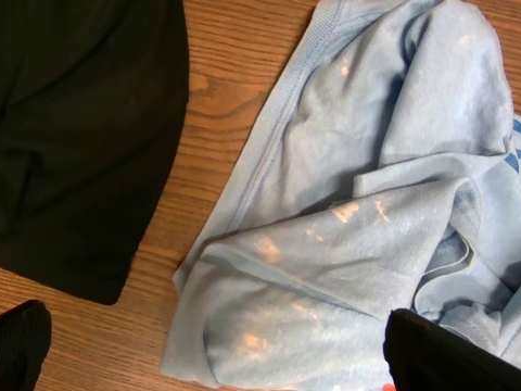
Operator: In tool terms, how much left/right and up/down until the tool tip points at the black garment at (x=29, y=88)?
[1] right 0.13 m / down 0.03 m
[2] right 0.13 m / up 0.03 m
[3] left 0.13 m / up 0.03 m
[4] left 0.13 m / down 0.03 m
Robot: [3]
